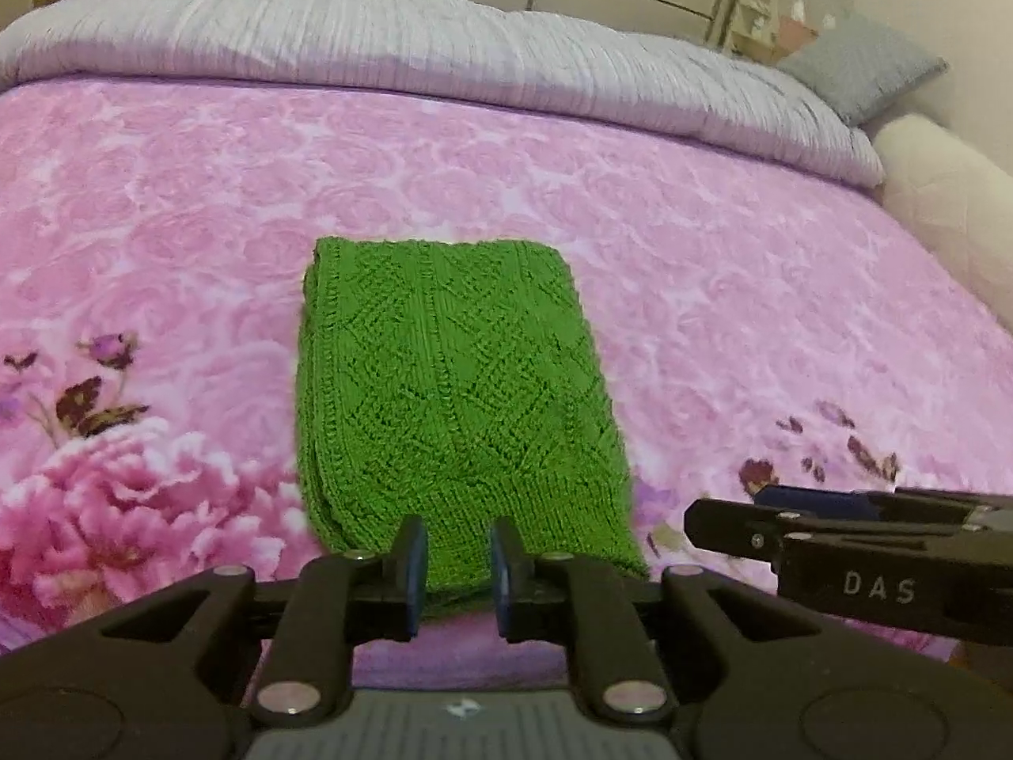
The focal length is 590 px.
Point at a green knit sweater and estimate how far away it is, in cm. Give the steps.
Pixel: (454, 400)
Endpoints: (298, 438), (606, 390)
Apparent span = √((606 - 298)² + (438 - 390)²) = 312 px
Actual span ≈ 18.6 cm
Depth = focal length · actual span / apparent span = 590 · 18.6 / 312 = 35.2 cm
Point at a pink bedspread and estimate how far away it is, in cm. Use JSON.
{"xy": [67, 393], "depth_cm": 32.9}
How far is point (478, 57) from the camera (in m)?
0.929
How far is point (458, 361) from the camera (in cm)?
34.7
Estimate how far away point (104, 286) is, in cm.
42.9
